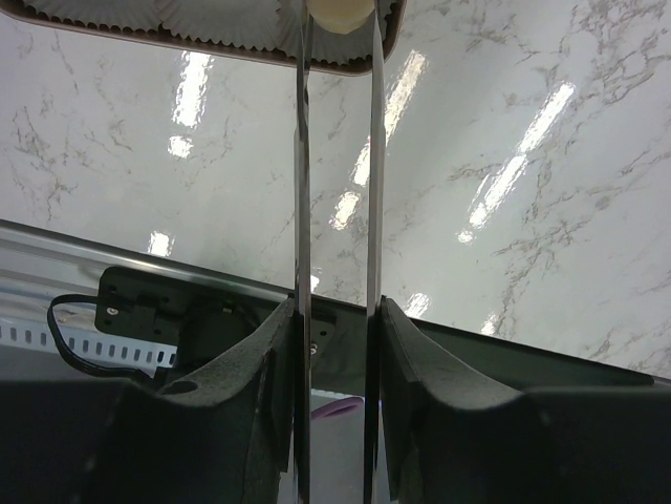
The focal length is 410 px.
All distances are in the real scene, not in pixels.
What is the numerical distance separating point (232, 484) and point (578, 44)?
0.310 m

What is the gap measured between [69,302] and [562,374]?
0.515 metres

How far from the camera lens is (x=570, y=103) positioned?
283 mm

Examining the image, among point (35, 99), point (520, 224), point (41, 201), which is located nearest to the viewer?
point (35, 99)

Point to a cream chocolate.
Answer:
[342,12]

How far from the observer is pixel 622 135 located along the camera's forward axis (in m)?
0.303

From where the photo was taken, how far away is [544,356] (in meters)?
0.456

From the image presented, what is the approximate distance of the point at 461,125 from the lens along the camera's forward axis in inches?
11.21

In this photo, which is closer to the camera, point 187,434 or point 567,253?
point 187,434

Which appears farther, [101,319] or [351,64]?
[101,319]

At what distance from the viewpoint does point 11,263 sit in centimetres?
30.9

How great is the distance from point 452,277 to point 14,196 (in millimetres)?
344

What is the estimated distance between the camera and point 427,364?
0.085 metres

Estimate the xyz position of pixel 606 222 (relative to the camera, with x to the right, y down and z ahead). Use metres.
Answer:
(0.229, -0.027, 0.352)

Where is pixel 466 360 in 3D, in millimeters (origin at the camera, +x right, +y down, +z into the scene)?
(134, 115, 442)

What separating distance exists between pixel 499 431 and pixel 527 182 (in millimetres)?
315

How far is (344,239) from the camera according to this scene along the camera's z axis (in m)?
0.333

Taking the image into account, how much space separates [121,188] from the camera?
0.285m
